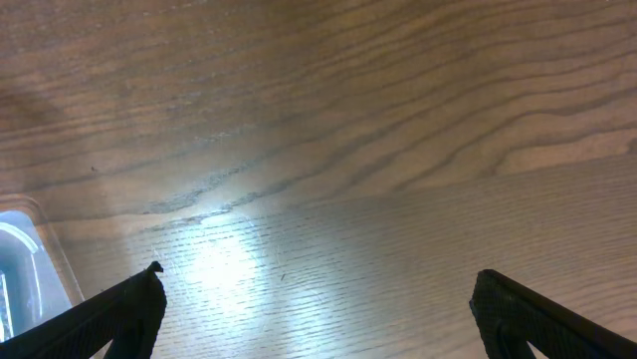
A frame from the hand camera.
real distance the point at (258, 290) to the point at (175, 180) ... 10.8 cm
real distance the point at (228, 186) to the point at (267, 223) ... 4.0 cm
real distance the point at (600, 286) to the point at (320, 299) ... 24.4 cm
